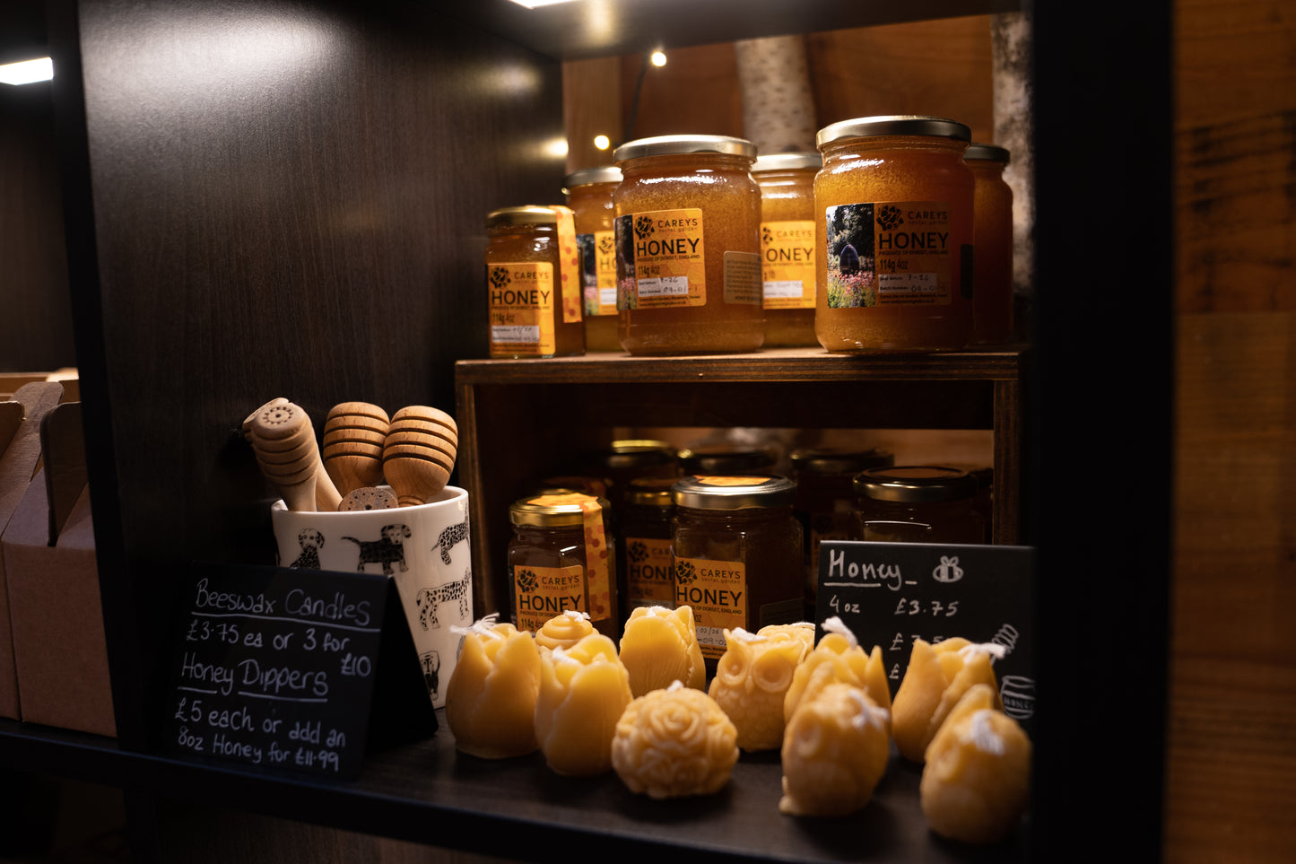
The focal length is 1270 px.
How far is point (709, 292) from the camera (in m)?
0.652
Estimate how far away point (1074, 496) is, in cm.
39.6
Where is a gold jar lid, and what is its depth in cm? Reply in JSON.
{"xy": [894, 127], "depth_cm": 58.7}
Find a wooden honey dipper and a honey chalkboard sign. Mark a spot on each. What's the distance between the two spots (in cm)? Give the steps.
Wooden honey dipper: pixel (289, 454), depth: about 56.5 cm
Honey chalkboard sign: pixel (280, 667), depth: about 53.0 cm
Offset in the image plane: about 8.8 cm
Depth offset = 56.5 - 53.0 = 3.5 cm
Total distance = sqrt(offset in the image plane^2 + depth offset^2) = sqrt(8.8^2 + 3.5^2) = 9.5 cm
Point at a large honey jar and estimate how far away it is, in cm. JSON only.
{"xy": [894, 235], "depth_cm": 58.2}
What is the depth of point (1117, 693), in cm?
39.7
